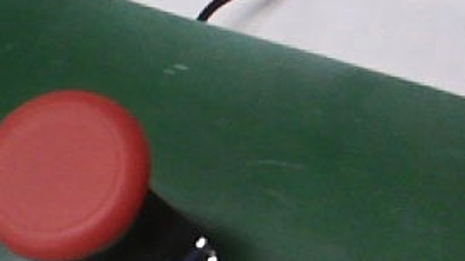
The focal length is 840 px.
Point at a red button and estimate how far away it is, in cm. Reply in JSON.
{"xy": [65, 166], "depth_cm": 16.1}
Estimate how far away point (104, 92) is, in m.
0.261
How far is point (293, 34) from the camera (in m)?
0.337
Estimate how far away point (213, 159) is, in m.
0.247
